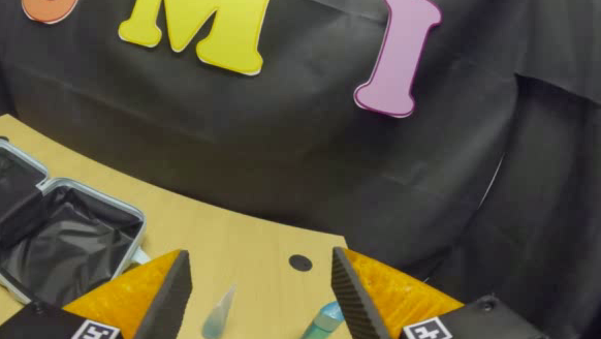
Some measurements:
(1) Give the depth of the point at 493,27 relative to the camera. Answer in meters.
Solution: I'd estimate 0.710 m.
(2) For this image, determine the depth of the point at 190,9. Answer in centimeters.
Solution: The depth is 64.2 cm.
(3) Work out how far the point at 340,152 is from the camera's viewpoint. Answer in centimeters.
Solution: About 80.0 cm from the camera.
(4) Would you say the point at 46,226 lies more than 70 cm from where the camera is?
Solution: No
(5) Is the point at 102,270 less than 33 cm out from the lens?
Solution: No
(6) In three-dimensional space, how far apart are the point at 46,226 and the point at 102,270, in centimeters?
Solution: My estimate is 16.3 cm.
